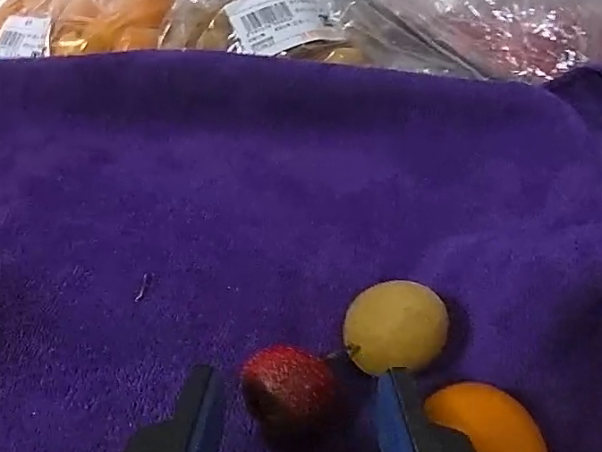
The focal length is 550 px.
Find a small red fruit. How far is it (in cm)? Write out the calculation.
Location: (291, 390)
Edges: (244, 398), (335, 379)
Span in pixels = √((335 - 244)² + (398 - 379)²) = 93 px
Physical span ≈ 2.3 cm
Distance = focal length · physical span / span in pixels = 550 · 2.3 / 93 = 13.6 cm
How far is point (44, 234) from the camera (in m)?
0.20
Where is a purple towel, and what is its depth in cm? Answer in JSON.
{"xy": [127, 220], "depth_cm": 19.9}
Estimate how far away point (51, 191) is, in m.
0.21
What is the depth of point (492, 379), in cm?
13.7
